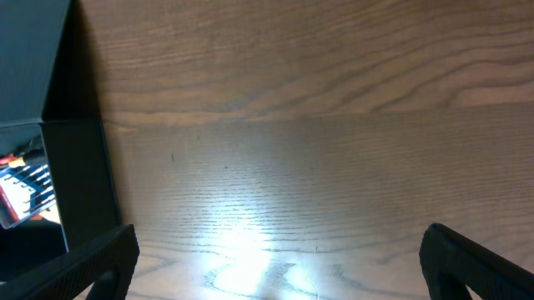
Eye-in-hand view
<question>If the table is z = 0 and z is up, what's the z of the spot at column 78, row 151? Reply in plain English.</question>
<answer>It's 4.3 centimeters up.</answer>
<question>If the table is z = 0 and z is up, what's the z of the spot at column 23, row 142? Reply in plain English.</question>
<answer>It's 2.1 centimeters up.</answer>
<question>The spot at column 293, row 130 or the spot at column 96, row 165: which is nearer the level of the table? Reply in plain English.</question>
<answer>It's the spot at column 293, row 130.</answer>
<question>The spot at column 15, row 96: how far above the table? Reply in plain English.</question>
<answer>It's 6.6 centimeters up.</answer>
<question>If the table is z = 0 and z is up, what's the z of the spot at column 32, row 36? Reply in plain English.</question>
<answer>It's 2.9 centimeters up.</answer>
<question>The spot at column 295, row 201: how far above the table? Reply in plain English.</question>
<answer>It's 0.0 centimeters up.</answer>
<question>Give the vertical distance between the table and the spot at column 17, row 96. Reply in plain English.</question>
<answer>Its height is 6.6 centimeters.</answer>
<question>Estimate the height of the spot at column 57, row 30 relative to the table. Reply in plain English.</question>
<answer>Its height is 2.9 centimeters.</answer>
